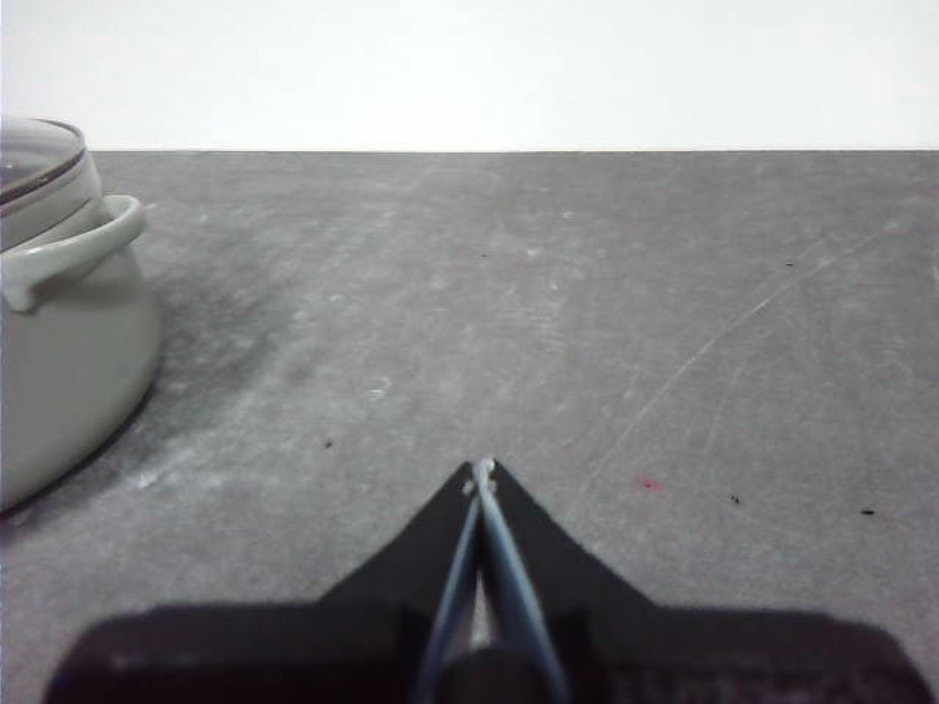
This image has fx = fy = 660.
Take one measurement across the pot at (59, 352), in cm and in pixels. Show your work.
Physical size ≈ 16.7 cm
Opposite edges: (81, 132), (81, 464)
Size in pixels = 464 - 132 = 332 px
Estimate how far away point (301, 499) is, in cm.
30.5
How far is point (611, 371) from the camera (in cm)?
37.6
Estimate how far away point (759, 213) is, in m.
0.556
